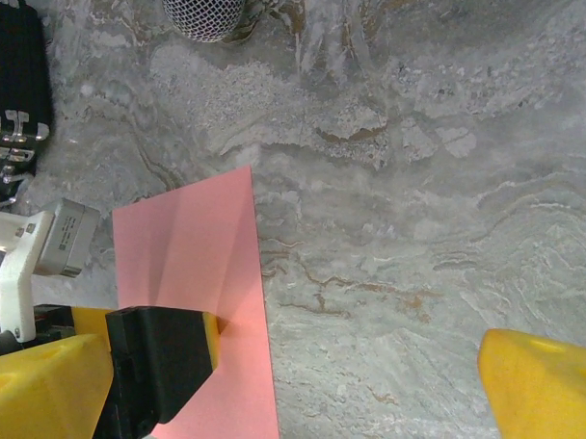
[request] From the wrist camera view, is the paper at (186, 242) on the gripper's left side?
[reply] Yes
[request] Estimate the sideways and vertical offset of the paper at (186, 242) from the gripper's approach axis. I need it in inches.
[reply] Left: 3.1 in, then down: 2.7 in
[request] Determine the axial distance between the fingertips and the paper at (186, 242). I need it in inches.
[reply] 6.8 in
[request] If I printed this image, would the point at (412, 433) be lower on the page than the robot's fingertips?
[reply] Yes
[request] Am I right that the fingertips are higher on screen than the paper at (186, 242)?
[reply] No
